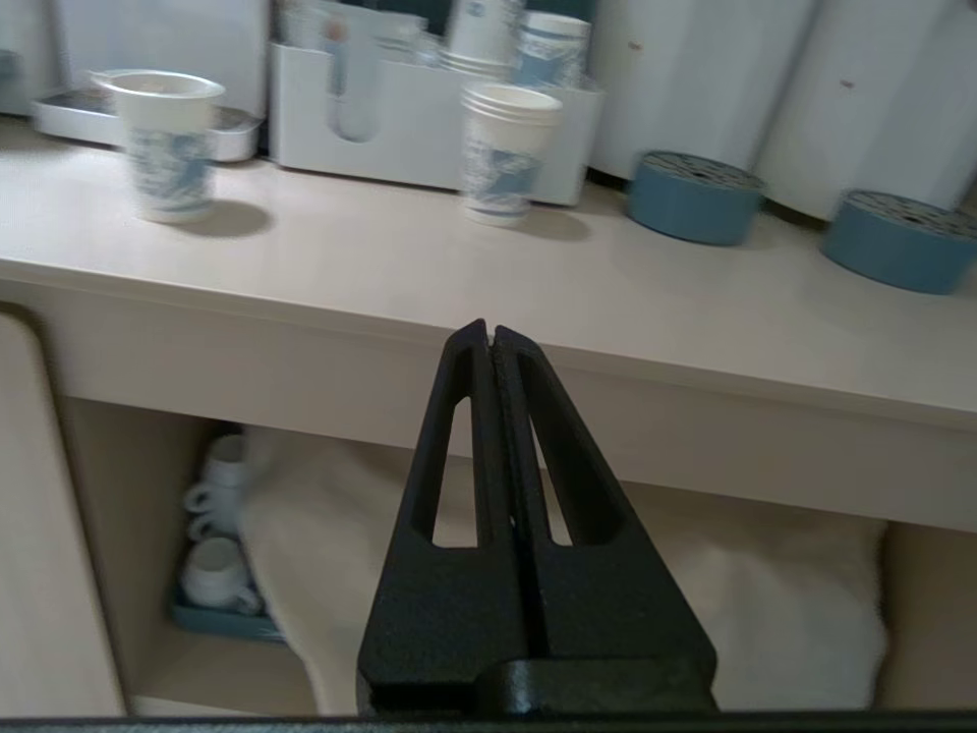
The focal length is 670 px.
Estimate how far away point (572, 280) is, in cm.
48.9
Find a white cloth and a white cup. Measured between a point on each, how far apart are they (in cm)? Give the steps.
White cloth: at (773, 566), depth ≈ 67.2 cm
White cup: at (217, 576), depth ≈ 72.1 cm
Gap across the image ≈ 58.4 cm
Depth gap = 72.1 − 67.2 = 4.9 cm
Total distance = √(gap across the image² + depth gap²) = √(58.4² + 4.9²) = 58.6 cm
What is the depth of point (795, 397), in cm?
41.2
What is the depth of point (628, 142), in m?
0.66
